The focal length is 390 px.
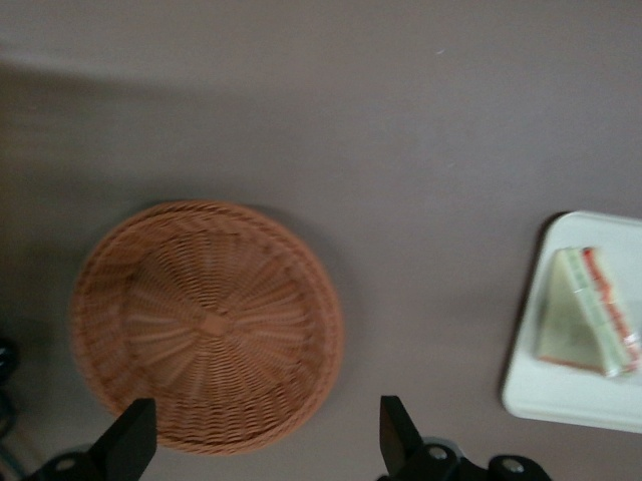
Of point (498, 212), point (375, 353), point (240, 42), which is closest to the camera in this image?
point (240, 42)

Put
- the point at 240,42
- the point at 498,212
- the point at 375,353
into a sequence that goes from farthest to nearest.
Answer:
the point at 375,353
the point at 498,212
the point at 240,42

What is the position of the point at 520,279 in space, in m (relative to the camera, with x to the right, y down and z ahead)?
(0.234, 0.040, 0.462)

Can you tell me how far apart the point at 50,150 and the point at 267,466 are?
0.464 metres

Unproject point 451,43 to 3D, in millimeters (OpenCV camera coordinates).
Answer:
(136, -215, 410)

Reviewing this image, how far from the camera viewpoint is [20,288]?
1.501ft

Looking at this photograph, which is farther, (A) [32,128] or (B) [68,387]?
(B) [68,387]

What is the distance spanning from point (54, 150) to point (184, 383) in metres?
0.304

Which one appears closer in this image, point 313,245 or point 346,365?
point 313,245

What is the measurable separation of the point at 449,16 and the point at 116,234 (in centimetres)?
41.3

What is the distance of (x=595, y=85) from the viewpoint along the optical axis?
0.420 m

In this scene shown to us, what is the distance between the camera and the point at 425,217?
1.466 ft

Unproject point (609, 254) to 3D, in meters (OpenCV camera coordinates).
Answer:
(0.336, 0.010, 0.455)

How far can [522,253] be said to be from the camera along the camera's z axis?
45.6cm

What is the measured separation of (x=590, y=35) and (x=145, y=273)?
549 mm

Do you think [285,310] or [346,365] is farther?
[346,365]

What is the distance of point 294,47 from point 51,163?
0.977 feet

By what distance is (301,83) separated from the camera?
16.42 inches

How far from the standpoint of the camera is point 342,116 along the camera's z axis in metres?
0.424

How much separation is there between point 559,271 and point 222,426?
44.0cm

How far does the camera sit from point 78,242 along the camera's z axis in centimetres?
44.7

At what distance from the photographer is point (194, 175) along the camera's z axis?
43.4cm

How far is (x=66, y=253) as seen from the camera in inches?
17.71
